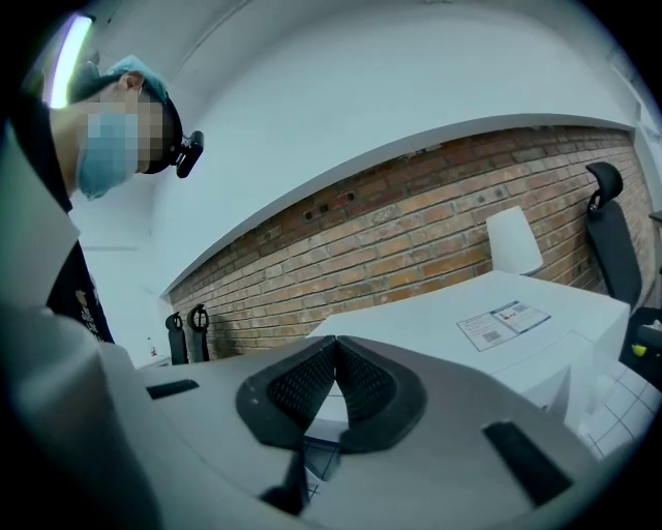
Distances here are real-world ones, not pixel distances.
Can you measure the spot at pixel (x=377, y=277) to the spot at pixel (x=305, y=115)?
69.1 cm
Can you measure the spot at pixel (x=391, y=196) to the spot at pixel (x=244, y=273)?
83.1 cm
Can you measure the spot at pixel (x=261, y=262) to the spot at pixel (x=272, y=162)?
47.6 cm
What's the distance to the spot at pixel (x=261, y=262) from the camera position?
75.9 cm
Camera-to-spot at pixel (x=391, y=196) range?
52.3 cm
Distance of the spot at pixel (x=377, y=277) from the lens?
55.5 cm
